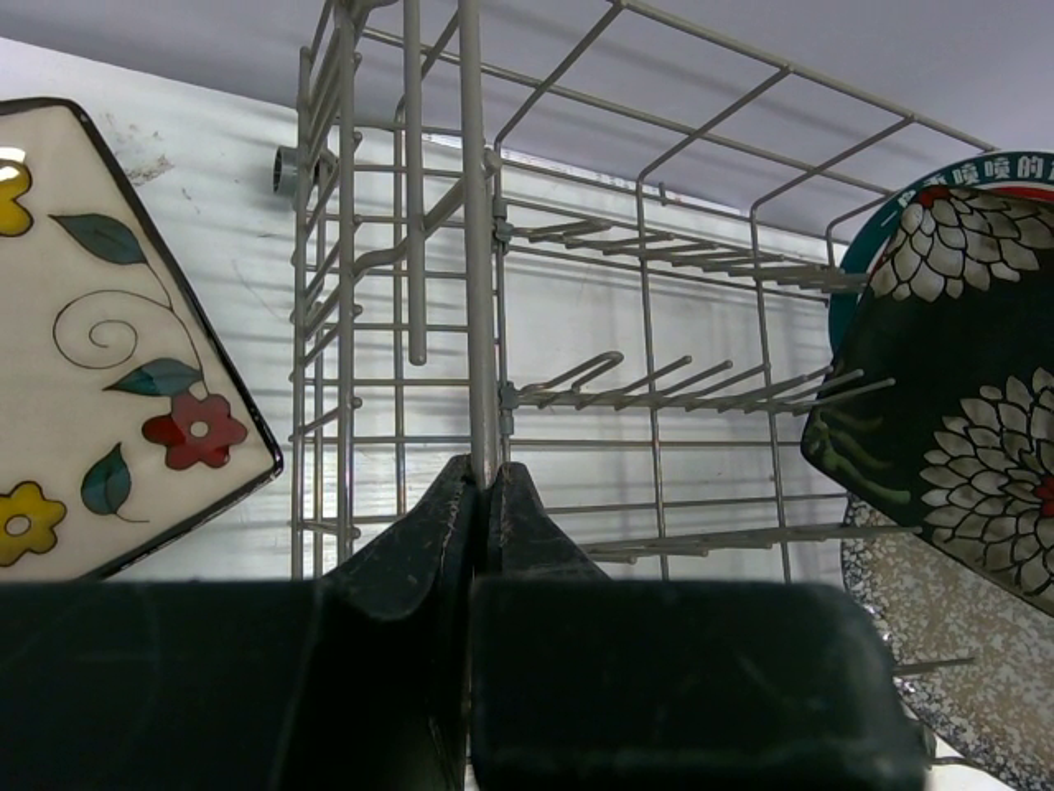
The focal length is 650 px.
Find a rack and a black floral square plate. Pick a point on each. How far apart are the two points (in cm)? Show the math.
Rack: pixel (503, 226), depth ≈ 39.9 cm
Black floral square plate: pixel (946, 449), depth ≈ 38.3 cm
Difference in the image plane ≈ 29.8 cm
Depth difference = 39.9 - 38.3 = 1.6 cm
Total distance = sqrt(difference in the image plane^2 + depth difference^2) = sqrt(29.8^2 + 1.6^2) = 29.8 cm
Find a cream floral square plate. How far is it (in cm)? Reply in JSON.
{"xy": [134, 429], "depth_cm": 30.0}
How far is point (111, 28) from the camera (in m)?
0.321
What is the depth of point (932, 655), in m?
0.445
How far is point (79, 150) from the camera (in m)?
0.304
